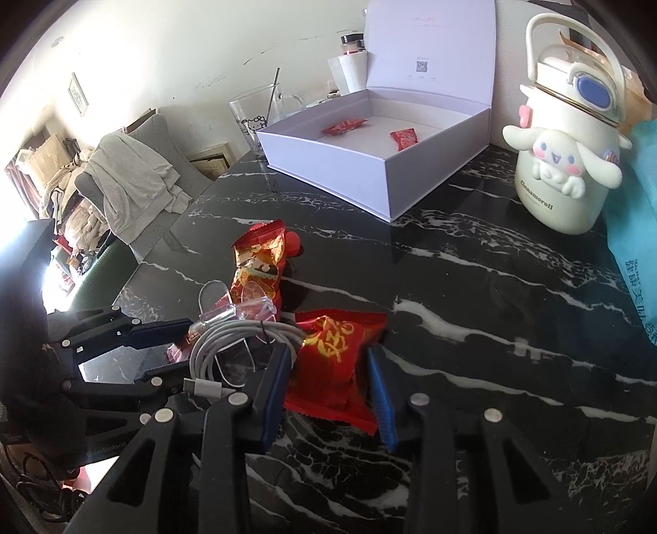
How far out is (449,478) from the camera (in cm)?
4.0

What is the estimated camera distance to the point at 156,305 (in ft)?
0.709

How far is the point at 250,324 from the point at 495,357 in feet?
0.475

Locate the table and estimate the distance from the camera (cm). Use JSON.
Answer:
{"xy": [493, 296], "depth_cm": 14.2}

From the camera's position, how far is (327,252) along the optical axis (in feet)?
0.652

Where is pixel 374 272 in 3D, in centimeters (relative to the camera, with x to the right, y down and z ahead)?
(3.3, -0.9, 17.7)

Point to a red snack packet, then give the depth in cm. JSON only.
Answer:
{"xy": [337, 362], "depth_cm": 10.1}

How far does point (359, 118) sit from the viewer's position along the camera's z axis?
336 mm

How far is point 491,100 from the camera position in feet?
0.660

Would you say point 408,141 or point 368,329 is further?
point 408,141

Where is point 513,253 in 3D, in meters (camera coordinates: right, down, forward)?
(0.143, -0.024, 0.155)

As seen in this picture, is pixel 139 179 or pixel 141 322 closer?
pixel 141 322

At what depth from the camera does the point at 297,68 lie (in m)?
0.486

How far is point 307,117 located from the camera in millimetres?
312

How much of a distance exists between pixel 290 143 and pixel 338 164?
77mm

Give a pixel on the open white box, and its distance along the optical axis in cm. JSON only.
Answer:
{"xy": [382, 164], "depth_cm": 16.1}

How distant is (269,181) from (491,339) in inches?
11.64

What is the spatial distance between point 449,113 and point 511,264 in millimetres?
253

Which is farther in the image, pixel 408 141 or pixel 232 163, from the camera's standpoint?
pixel 232 163

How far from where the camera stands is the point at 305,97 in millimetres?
558
